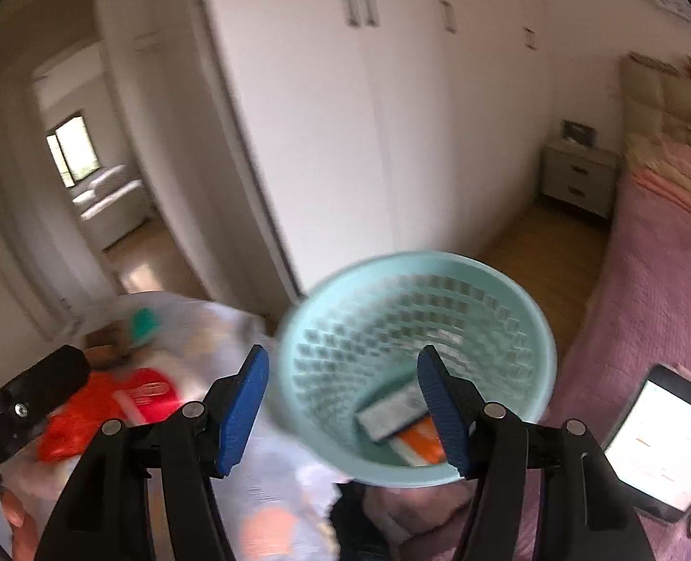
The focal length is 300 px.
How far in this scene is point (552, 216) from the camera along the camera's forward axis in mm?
1493

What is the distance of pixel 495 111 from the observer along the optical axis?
985mm

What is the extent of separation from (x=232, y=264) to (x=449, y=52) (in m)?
1.168

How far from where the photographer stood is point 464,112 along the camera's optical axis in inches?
34.16

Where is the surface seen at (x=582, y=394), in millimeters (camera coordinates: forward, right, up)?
(325, 368, -178)

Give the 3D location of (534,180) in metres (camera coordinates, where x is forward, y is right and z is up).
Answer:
(1.536, 1.206, 0.639)

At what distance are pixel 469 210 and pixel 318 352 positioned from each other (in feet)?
3.402

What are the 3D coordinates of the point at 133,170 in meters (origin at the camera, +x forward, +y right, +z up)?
(3.455, -3.238, 1.685)

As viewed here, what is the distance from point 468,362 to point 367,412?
17.2 centimetres

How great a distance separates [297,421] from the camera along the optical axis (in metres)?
0.220

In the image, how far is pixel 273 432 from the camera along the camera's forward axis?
231mm

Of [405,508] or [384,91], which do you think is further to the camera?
[384,91]

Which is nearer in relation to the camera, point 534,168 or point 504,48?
point 504,48

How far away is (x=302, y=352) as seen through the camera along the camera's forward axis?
307mm

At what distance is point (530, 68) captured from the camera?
3.476 ft

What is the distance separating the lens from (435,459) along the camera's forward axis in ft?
1.108

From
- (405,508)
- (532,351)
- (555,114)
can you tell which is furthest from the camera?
(555,114)

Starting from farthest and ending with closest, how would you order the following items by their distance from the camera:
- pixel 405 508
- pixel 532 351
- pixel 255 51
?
pixel 255 51 → pixel 405 508 → pixel 532 351

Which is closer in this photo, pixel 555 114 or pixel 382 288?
pixel 382 288

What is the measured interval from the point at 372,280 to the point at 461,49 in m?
0.935

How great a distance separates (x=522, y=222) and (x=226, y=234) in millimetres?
1573

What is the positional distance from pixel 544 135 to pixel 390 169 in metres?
1.506

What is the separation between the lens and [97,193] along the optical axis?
10.094 feet
